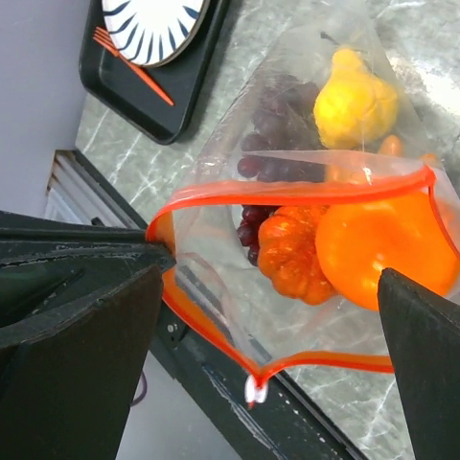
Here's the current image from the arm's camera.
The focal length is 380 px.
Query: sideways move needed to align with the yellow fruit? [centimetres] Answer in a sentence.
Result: I need to move sideways to line up with the yellow fruit, and the move is 6.0 cm right.
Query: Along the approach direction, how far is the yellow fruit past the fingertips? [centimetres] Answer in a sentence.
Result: Depth-wise, along the approach, the yellow fruit lies in front of the fingers by 17.1 cm.
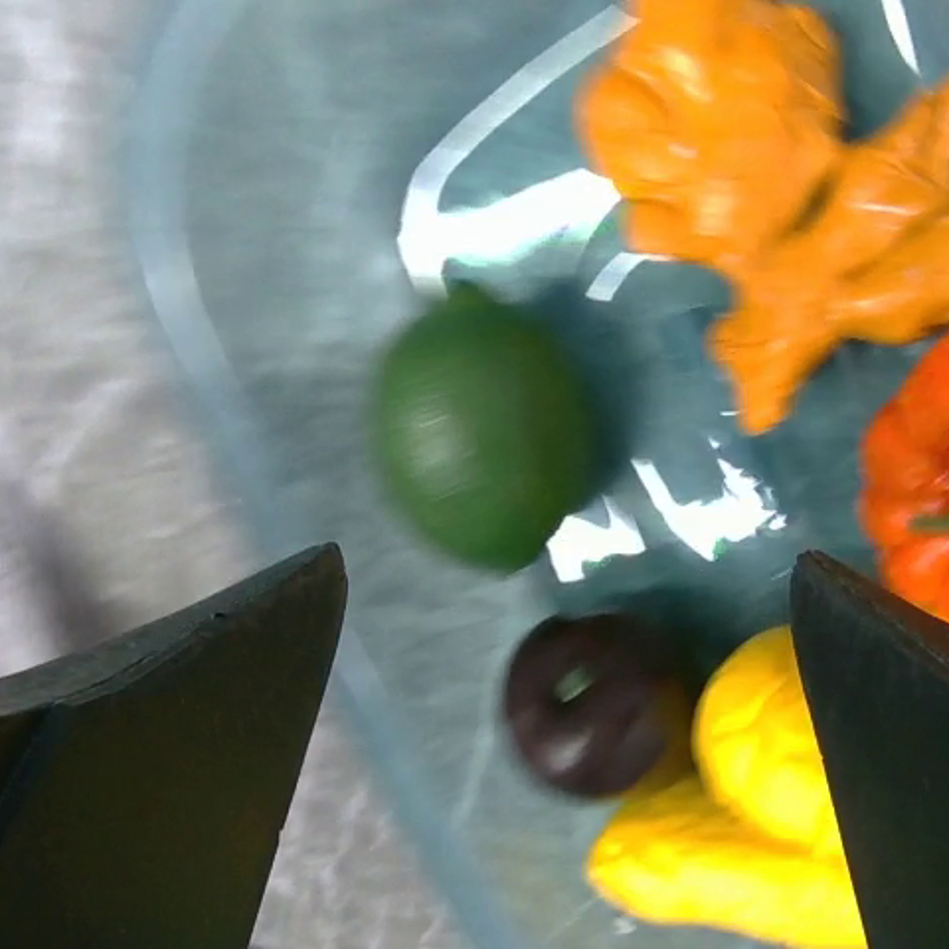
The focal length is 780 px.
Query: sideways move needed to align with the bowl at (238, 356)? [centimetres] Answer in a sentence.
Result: I need to move sideways to line up with the bowl, and the move is 13.7 cm left.
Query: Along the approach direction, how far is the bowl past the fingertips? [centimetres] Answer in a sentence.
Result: Depth-wise, along the approach, the bowl lies in front of the fingers by 15.3 cm.
